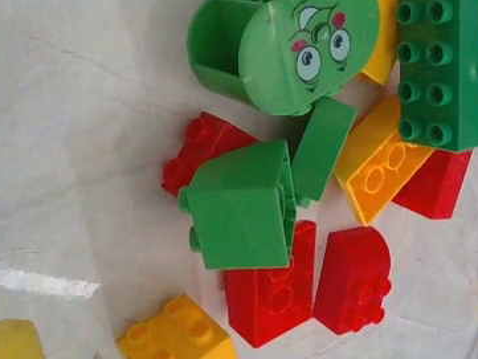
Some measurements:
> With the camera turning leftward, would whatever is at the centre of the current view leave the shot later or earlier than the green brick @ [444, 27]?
later
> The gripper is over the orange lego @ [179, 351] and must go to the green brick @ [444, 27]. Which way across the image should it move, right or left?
right
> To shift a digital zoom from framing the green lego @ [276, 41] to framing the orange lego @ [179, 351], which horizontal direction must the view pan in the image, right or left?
left
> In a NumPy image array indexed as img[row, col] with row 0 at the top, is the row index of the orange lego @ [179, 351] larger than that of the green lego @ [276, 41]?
yes
